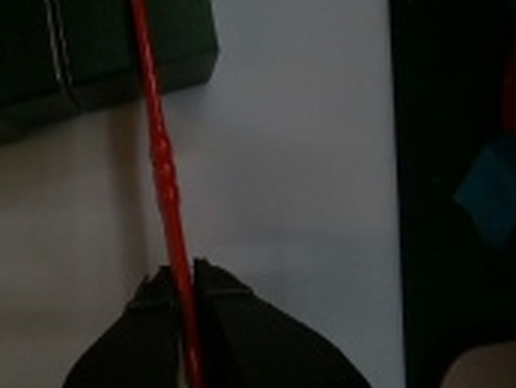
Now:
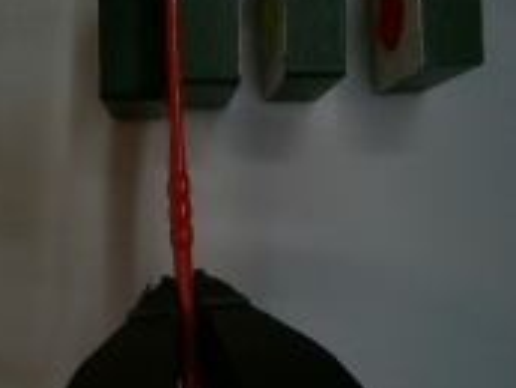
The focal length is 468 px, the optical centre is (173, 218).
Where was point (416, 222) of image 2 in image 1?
[244, 202]
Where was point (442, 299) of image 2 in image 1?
[282, 277]
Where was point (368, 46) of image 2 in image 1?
hidden
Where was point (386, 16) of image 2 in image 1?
out of view
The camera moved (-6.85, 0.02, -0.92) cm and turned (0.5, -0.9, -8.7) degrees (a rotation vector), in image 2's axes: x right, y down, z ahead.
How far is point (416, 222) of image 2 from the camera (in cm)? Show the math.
Same point in image 1: (244, 202)
Lens distortion: small
Without the rotation = (244, 202) rotated by (-0.5, 0.9, 8.7) degrees = (253, 218)
Disparity in x = 253 - 416 = -163 px
Pixels from centre = 253 - 173 = 80 px
Depth = (focal length * move right - pixels from centre * move ahead) / disparity = (468 * (-6.85) - 80 * (-0.92)) / (-163) = (-3205.8 - (-73.6)) / (-163) = -3132.2 / (-163) = 19.2 cm
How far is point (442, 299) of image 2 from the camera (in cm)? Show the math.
Same point in image 1: (282, 277)
Lens distortion: small, but non-square pixels can throw off triangulation
Depth ~ 19.0 cm
